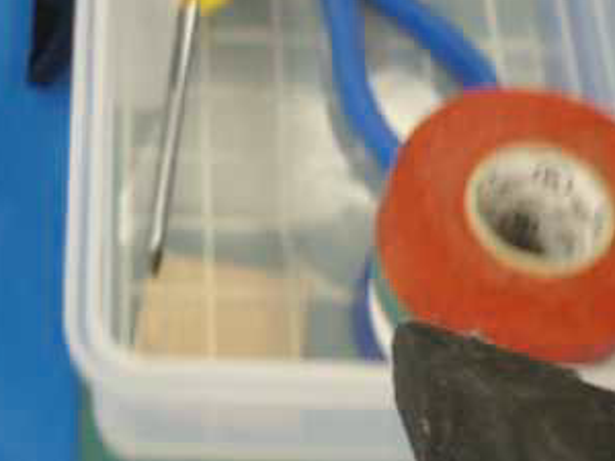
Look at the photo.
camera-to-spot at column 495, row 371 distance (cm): 12.8
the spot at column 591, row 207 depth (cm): 33.5
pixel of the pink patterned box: not in the image
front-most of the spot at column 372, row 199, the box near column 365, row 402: box near column 365, row 402
